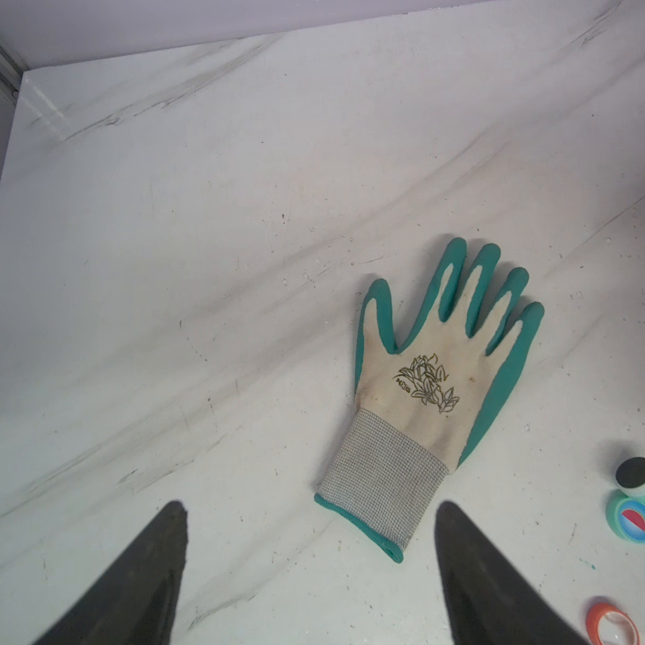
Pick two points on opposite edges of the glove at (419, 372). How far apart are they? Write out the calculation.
Physical size ≈ 22.3 cm
Edge pixels: (335, 510), (498, 246)
Size in the image = √((498 - 335)² + (510 - 246)²) = 310 px
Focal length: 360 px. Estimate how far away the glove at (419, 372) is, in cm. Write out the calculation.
Depth = focal length × physical size / size in the image = 360 × 22.3 / 310 = 25.9 cm
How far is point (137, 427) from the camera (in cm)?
29.2
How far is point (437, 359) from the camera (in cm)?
27.4
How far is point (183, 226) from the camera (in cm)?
34.2
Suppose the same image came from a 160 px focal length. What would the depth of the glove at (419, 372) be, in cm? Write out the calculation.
Depth = focal length × physical size / size in the image = 160 × 22.3 / 310 = 11.5 cm
